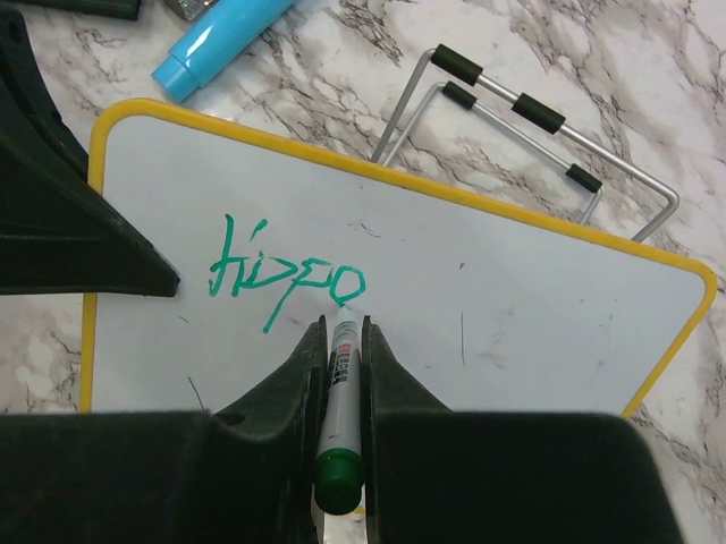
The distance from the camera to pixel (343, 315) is 20.0 centimetres.
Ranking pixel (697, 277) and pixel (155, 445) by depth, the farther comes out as pixel (697, 277).
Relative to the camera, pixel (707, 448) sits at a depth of 32.6 centimetres.
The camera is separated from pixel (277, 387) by 9.5 centimetres.
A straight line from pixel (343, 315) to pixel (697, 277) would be 17.4 centimetres long.
